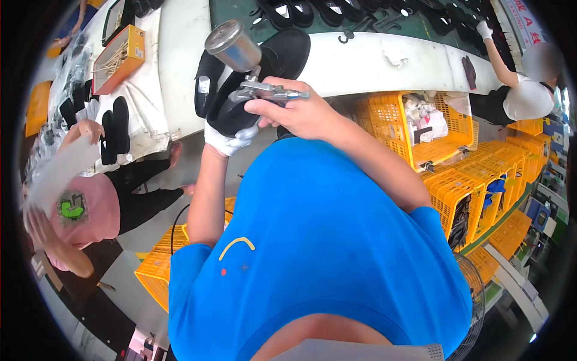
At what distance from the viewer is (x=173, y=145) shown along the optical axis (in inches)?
45.95

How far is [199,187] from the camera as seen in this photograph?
0.353m

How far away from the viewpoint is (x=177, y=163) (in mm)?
1188

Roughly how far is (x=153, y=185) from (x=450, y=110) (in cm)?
217.4

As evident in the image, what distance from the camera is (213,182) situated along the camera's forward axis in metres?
0.359

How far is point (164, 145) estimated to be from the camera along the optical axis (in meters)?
0.538

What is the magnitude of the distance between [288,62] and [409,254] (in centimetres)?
35.2

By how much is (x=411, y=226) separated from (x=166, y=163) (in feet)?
4.961

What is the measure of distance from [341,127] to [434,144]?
3.576 ft

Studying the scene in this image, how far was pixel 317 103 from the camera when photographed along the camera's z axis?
0.225 meters

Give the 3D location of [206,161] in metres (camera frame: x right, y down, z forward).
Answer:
(-0.202, -0.035, 0.356)

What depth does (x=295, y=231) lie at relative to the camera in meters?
0.217

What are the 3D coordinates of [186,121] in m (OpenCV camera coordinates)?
(-0.398, -0.194, 0.530)

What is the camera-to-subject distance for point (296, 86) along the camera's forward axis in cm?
21.5

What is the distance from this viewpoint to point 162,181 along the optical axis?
111.5 cm

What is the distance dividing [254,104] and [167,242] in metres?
1.541

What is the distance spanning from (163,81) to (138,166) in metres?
1.000

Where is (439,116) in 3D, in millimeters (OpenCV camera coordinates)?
(883, -394, 882)
